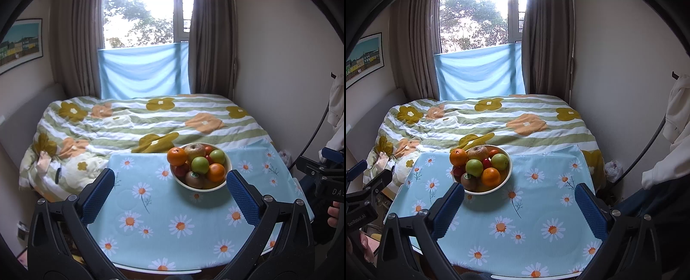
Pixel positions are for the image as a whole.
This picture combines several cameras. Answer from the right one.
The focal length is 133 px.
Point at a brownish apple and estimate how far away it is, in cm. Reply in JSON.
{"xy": [477, 152], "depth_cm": 39.9}
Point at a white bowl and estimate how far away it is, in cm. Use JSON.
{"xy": [509, 170], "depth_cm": 40.5}
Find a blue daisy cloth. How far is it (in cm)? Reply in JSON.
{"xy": [539, 215], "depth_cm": 32.1}
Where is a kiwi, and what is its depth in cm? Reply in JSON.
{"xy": [468, 181], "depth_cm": 35.4}
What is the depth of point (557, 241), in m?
0.261
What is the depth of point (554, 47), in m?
1.078
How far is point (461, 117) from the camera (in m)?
1.030
